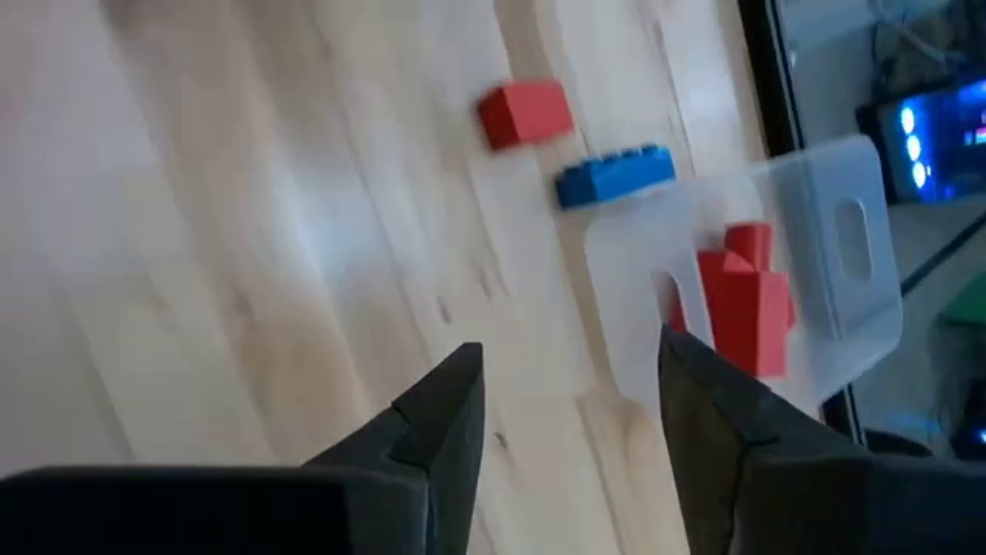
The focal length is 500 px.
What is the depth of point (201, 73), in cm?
19.9
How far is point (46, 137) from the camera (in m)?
0.174
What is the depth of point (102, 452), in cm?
18.0
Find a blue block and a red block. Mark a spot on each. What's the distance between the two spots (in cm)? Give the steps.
Blue block: pixel (618, 174), depth: about 27.2 cm
Red block: pixel (526, 116), depth: about 25.4 cm
Offset in the image plane: about 5.7 cm
Depth offset = 27.2 - 25.4 = 1.8 cm
Straight-line distance = sqrt(offset in the image plane^2 + depth offset^2) = sqrt(5.7^2 + 1.8^2) = 6.0 cm
